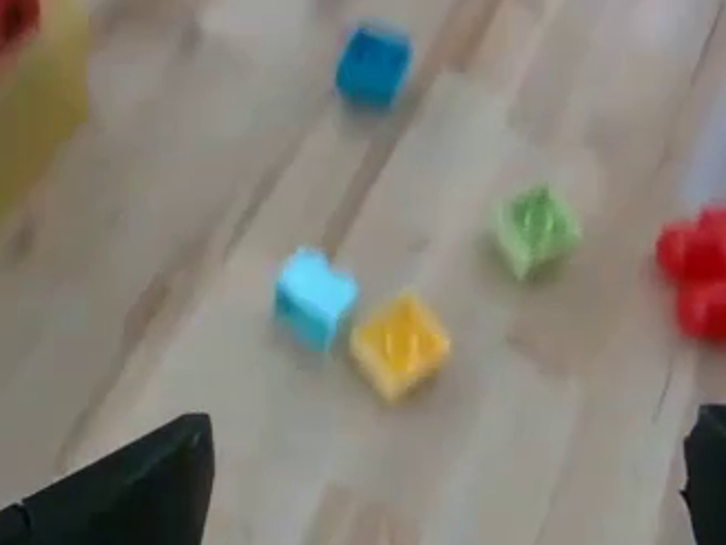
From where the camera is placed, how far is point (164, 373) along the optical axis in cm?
30.4

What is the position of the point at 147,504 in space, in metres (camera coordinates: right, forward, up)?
(-0.025, 0.081, -0.027)

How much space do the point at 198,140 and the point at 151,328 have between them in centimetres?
10.5

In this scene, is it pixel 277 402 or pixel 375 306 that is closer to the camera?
pixel 277 402

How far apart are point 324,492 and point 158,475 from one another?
0.696ft

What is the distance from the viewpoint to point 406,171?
371 mm

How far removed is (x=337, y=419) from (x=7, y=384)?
5.37 inches

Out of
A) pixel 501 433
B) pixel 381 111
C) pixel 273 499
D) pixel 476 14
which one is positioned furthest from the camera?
pixel 476 14

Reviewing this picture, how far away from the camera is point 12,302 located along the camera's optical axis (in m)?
0.311

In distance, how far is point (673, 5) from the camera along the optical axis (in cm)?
46.0

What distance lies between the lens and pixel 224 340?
315 millimetres

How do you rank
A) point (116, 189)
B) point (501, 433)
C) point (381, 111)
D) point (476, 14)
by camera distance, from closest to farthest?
point (501, 433), point (116, 189), point (381, 111), point (476, 14)

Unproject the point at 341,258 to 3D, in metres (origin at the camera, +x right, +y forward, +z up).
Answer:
(-0.010, 0.341, 0.006)

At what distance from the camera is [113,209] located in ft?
1.117

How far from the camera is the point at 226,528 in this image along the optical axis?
276 millimetres

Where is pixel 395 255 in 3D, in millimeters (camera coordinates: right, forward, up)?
(15, 345, 8)

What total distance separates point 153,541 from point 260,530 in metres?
0.206

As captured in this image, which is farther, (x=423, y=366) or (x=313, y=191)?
(x=313, y=191)

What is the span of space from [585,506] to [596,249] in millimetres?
130

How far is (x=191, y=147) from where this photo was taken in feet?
1.191

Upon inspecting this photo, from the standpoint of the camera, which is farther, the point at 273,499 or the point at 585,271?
the point at 585,271

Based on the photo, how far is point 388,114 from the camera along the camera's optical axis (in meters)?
0.388

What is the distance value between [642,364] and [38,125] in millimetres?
297
